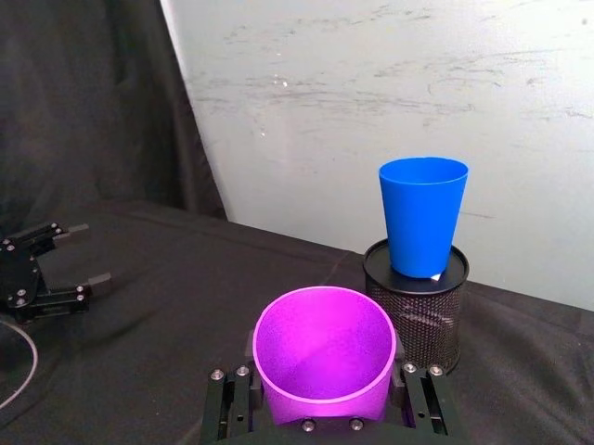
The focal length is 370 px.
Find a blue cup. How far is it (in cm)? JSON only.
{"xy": [421, 187], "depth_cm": 24.4}
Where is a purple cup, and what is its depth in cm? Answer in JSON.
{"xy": [325, 345], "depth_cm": 16.8}
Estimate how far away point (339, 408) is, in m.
0.12
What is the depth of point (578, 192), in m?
0.55
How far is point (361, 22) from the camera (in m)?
0.63
